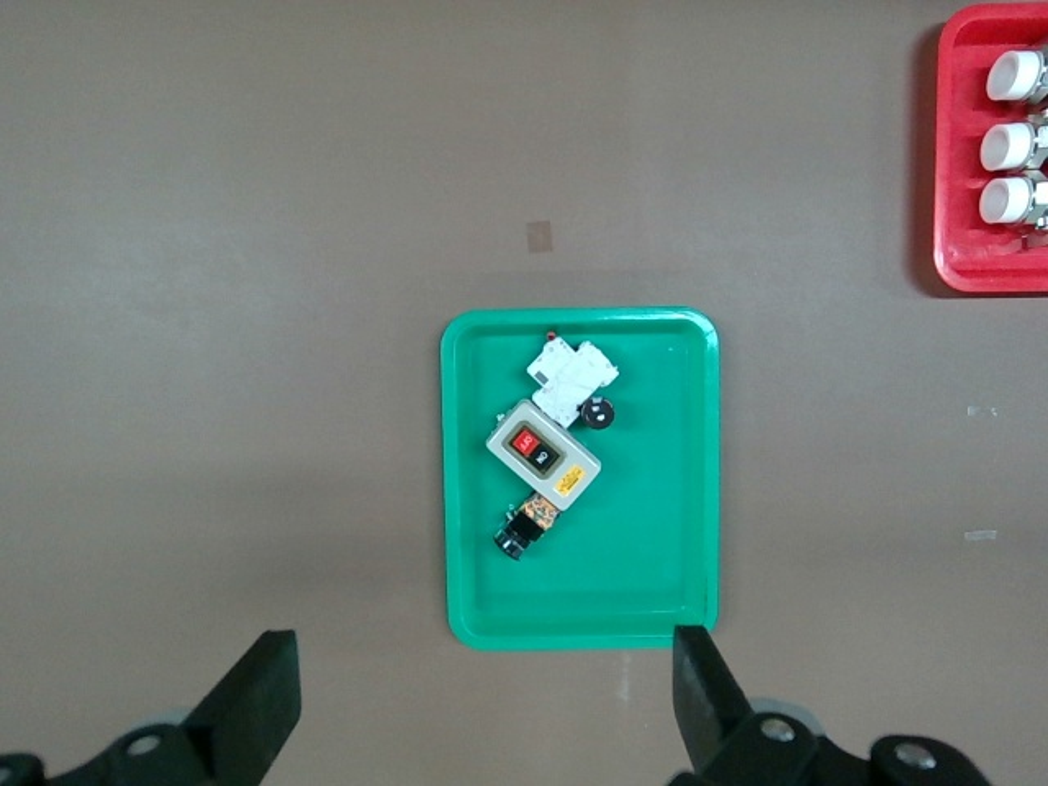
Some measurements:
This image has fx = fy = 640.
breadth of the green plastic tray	265 mm
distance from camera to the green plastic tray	629 mm
